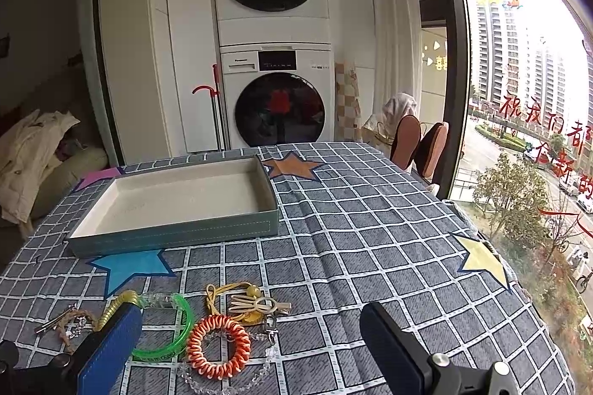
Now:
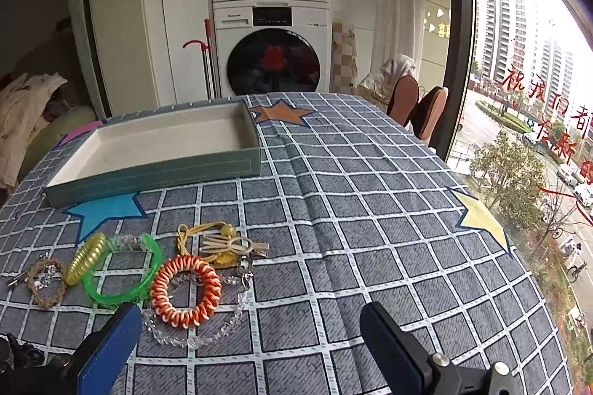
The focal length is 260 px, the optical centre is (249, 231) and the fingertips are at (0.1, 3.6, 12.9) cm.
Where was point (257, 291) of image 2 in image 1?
[282, 345]
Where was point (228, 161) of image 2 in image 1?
[248, 223]
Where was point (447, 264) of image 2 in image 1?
[449, 309]
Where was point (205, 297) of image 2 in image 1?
[237, 353]
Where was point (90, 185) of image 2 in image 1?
[115, 240]
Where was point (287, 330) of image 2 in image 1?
[309, 379]
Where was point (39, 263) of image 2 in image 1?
[69, 314]
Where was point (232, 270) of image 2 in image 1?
[259, 327]
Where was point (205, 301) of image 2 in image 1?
[237, 356]
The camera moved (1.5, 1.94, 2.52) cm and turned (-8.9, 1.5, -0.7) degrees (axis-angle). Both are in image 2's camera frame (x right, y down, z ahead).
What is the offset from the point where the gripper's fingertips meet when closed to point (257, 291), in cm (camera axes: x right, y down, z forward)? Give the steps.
In image 1: (282, 345)
Lens distortion: too large to triangulate
Depth by eye ~ 18.9 cm
Right of the camera = (x - centre x) * depth / focal length = (257 - 249) * 18.9 / 260 = 0.6 cm
Down from the camera = (y - centre y) * depth / focal length = (291 - 231) * 18.9 / 260 = 4.4 cm
Offset = (right, down, depth) - fingertips = (0.6, 4.4, 18.9) - (0.1, 3.6, 12.9) = (0.5, 0.8, 6.0) cm
Between the fingers? no
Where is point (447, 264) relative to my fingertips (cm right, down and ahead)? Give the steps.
In image 1: (449, 309)
Lens distortion: too large to triangulate
Depth by eye ~ 18.9 cm
Right of the camera ~ 18.5 cm
Down from the camera ~ 3.1 cm
Offset = (right, down, depth) - fingertips = (18.5, 3.1, 18.9) - (0.1, 3.6, 12.9) = (18.4, -0.5, 6.0) cm
Between the fingers? no
